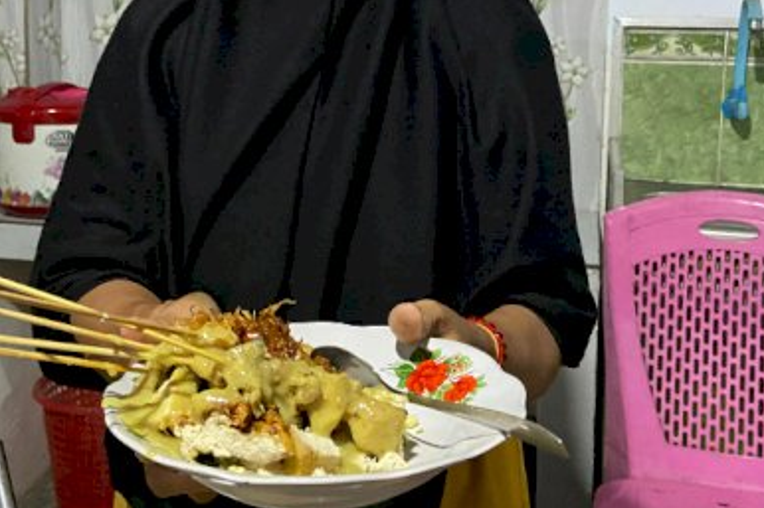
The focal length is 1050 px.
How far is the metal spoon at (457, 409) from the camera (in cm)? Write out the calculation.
Edges: (312, 351), (566, 448)
True span across the line of sight ≈ 20.3 cm
Span in pixels = √((566 − 312)² + (448 − 351)²) = 272 px
Distance = focal length × true span / span in pixels = 1050 × 20.3 / 272 = 78.4 cm
